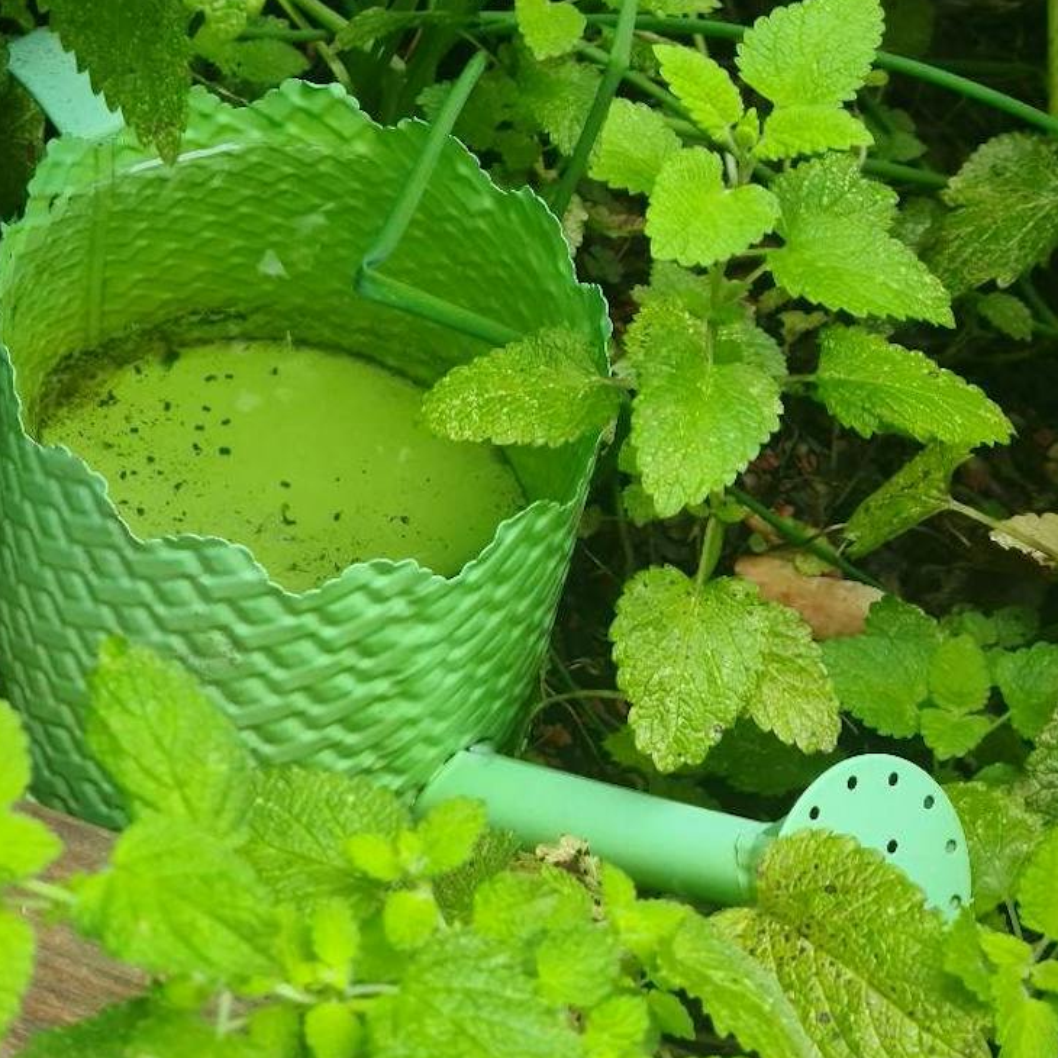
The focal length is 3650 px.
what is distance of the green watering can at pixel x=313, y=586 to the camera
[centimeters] Somewhere near 82.6 cm.
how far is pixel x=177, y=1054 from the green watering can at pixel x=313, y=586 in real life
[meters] It comes to 0.218 m.
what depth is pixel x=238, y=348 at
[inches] Roughly 35.8 in from the viewpoint.
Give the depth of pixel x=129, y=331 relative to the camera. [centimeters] 90.1 cm from the camera.
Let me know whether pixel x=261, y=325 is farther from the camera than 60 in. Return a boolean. False
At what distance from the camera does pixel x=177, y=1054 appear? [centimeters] Maybe 61.9 cm.
